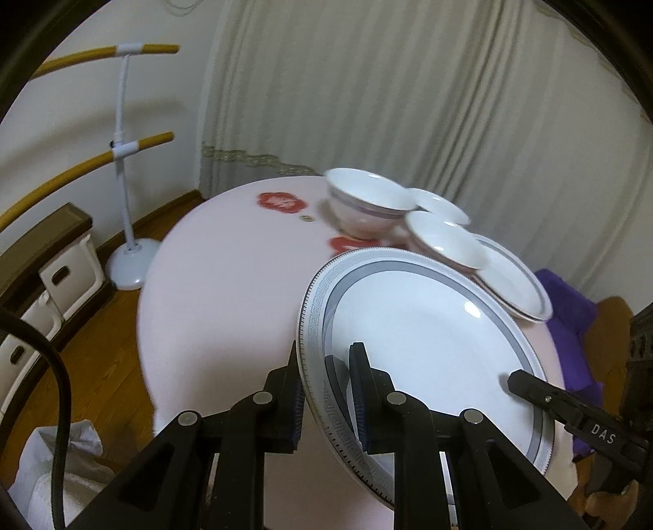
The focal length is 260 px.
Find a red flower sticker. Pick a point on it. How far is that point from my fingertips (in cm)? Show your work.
Where the fingertips would meet: at (321, 348), depth ≈ 13.1 cm
Red flower sticker: at (280, 201), depth ≈ 44.0 cm
Forward = object depth - fingertip depth = 44.0 - 13.1 = 30.9 cm
Right of the fingertips ≈ -7.3 cm
Down from the fingertips ≈ -17.3 cm
Total distance = sqrt(forward^2 + right^2 + down^2) = sqrt(30.9^2 + (-7.3)^2 + (-17.3)^2) = 36.2 cm
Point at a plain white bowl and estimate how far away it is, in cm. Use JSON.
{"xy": [368, 203], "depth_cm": 34.0}
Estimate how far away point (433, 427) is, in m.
0.06
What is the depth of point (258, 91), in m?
1.25
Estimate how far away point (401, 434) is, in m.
0.06
